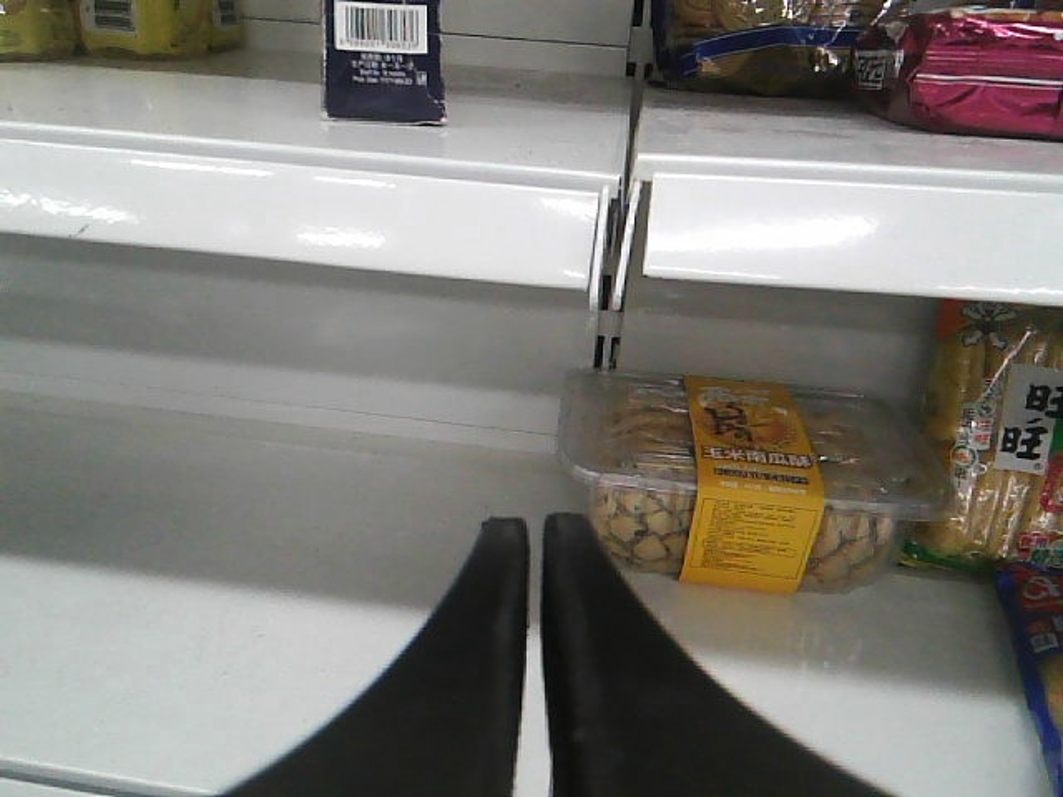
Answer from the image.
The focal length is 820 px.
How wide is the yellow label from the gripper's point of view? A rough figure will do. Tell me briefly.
Close to 0.07 meters.
